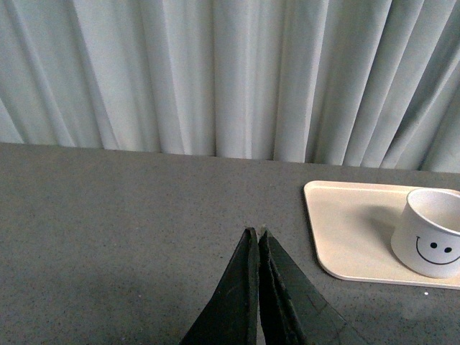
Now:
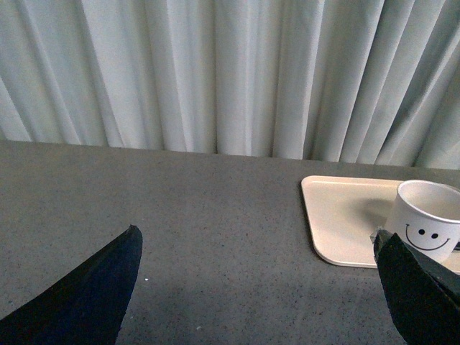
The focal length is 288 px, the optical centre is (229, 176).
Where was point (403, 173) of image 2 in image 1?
[409, 177]
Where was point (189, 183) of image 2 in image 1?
[186, 188]
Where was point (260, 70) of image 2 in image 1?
[261, 70]
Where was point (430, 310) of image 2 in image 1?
on the gripper
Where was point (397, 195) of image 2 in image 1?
[407, 205]
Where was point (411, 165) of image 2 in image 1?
[417, 169]
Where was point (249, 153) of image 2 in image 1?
[249, 155]
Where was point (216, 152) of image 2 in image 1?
[215, 154]
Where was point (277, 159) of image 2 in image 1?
[279, 162]
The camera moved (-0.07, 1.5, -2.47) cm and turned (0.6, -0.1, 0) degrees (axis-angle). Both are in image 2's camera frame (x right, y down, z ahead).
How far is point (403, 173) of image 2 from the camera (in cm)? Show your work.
Match in image 1: (409, 177)
Lens distortion: small
Without the rotation = (409, 177) rotated by (-0.6, 0.1, 0) degrees = (410, 180)
Shift in x = 410 - 403 = 7 px, too small to triangulate
Depth: about 62.8 cm
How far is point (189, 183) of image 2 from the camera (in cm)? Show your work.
Match in image 1: (186, 188)
Lens distortion: small
Without the rotation = (186, 188) rotated by (-0.6, 0.1, 0) degrees = (186, 191)
Shift in y = 191 - 183 = 8 px, too small to triangulate
Depth: about 57.6 cm
